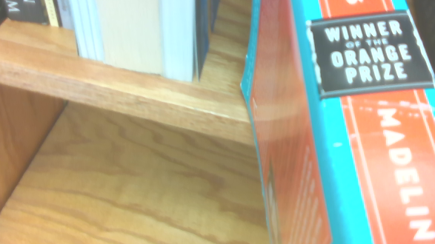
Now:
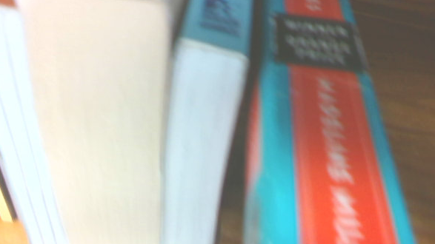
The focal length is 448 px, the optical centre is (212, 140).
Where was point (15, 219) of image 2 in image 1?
[60, 25]
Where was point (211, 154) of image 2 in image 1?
out of view
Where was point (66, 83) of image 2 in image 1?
out of view
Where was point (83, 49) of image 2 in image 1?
out of view
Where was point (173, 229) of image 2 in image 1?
out of view
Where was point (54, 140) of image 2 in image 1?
out of view
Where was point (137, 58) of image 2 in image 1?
out of view
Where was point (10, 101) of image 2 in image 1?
out of view
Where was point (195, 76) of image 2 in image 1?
out of view
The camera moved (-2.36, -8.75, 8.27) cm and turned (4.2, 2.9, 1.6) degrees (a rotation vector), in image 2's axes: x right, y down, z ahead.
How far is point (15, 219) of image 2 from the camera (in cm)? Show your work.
Match in image 1: (60, 25)
Lens distortion: small
With the camera's turn undone = (60, 25) rotated by (-4.2, -2.9, -1.6) degrees = (34, 62)
Shift in y = 62 - 219 = -157 px
Pixels from centre = 62 - 140 = -78 px
Depth = (focal length * move down - pixels from centre * move ahead) / shift = (448 * (-8.75) - (-78) * 8.27) / (-157) = (-3920 - (-645.06)) / (-157) = -3274.94 / (-157) = 20.9 cm
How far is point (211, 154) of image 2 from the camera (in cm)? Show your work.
Match in image 1: out of view, so can't triangulate
Depth: about 12.9 cm
